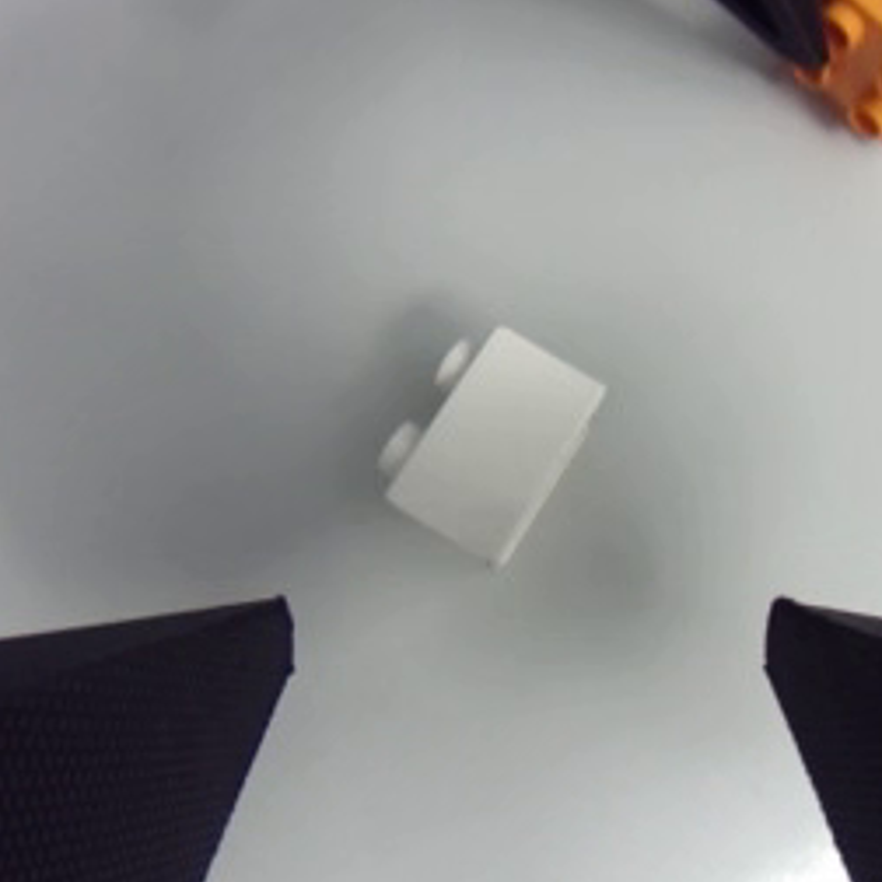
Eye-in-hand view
The longest visible dimension of the white brick at pixel (495, 446) is 3cm.
To grasp the white brick at pixel (495, 446), the gripper must open about 2cm.
